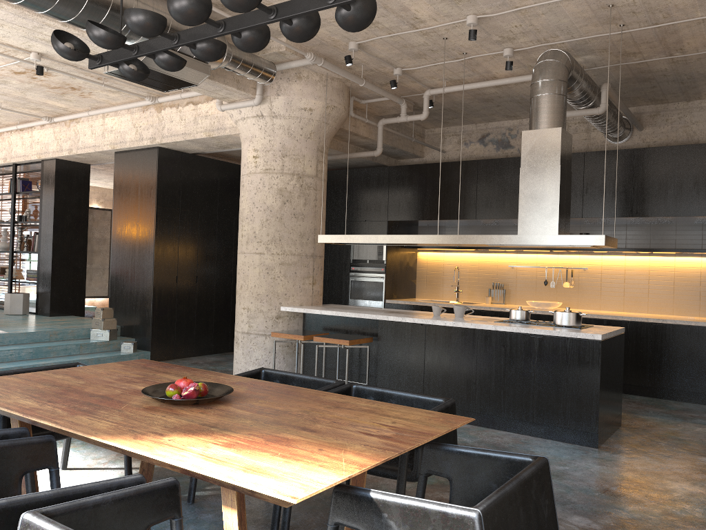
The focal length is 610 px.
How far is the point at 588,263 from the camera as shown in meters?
8.76

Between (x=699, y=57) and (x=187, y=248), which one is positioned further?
(x=187, y=248)

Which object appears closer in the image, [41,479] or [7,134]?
[41,479]

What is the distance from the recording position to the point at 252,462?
2.08m

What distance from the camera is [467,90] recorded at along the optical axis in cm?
800

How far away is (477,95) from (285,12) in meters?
6.02

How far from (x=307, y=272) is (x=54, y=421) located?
16.0 ft

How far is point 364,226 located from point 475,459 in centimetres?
738

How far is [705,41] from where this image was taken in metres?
6.04

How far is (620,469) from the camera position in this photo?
4555 millimetres

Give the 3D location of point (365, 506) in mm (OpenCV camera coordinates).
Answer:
(41, 782, 1978)

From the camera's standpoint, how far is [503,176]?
844 centimetres

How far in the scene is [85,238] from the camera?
10.4m

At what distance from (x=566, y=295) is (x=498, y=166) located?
2160 mm

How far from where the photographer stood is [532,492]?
84.2 inches

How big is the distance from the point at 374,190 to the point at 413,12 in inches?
164

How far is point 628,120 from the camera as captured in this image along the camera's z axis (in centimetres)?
845

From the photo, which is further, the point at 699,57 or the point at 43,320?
the point at 43,320

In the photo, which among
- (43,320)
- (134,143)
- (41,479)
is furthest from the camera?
(43,320)

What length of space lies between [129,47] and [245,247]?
426 cm

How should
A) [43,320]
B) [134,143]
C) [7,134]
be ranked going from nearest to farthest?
[134,143]
[43,320]
[7,134]

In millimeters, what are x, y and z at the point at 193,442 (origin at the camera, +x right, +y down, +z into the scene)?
(-594, 661, 2276)

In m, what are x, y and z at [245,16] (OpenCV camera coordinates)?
(-0.49, -1.13, 2.77)
